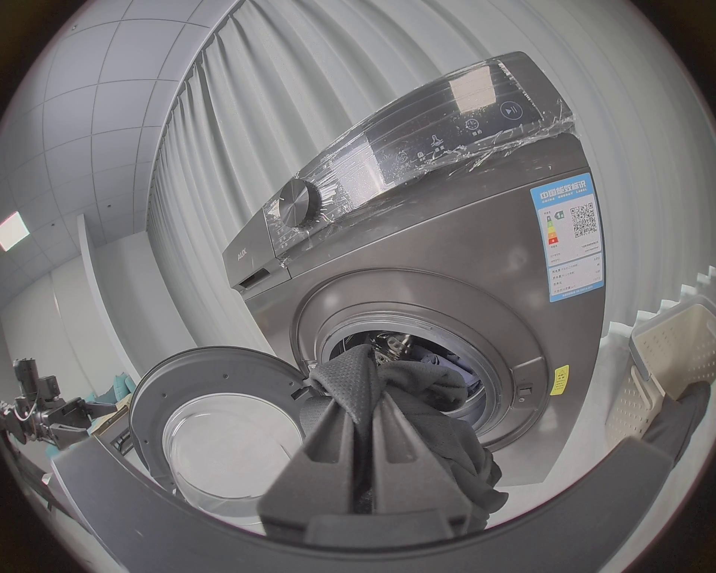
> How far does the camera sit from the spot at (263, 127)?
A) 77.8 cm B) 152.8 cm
A) 77.8 cm
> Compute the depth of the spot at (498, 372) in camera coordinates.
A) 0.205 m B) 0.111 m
A) 0.205 m
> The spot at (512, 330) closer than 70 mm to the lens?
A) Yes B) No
B) No
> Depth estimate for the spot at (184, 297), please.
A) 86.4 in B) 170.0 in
A) 86.4 in
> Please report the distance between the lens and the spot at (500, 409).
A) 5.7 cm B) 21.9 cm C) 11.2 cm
B) 21.9 cm
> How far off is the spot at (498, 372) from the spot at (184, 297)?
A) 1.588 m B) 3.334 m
B) 3.334 m
